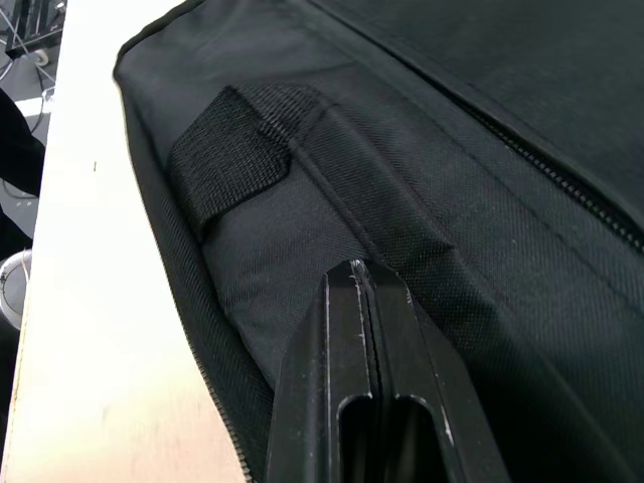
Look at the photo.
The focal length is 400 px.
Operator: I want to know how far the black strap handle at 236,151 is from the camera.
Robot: Approximately 13.1 cm.
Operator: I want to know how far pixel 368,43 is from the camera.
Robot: Approximately 13.7 cm.
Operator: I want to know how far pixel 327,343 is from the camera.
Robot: Approximately 6.4 cm.
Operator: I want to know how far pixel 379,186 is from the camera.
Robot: Approximately 10.6 cm.
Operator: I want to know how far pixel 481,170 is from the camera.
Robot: Approximately 10.0 cm.
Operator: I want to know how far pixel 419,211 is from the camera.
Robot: Approximately 9.9 cm.
